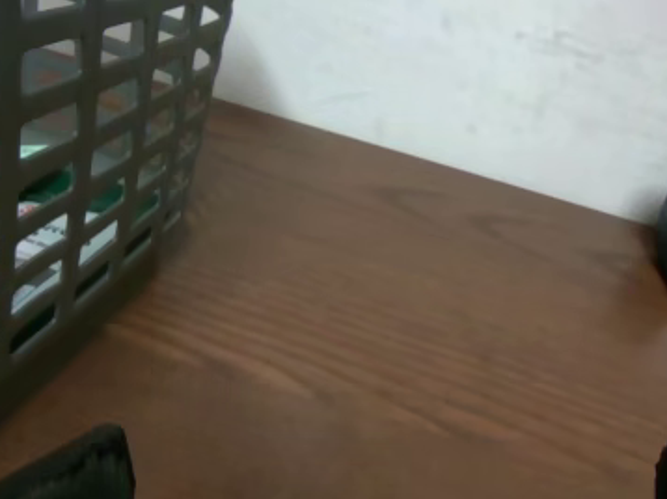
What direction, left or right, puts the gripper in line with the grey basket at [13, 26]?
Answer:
Easy: left.
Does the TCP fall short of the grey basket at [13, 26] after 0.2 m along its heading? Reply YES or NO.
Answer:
NO
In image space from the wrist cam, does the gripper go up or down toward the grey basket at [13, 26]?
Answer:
Up, in the camera frame.
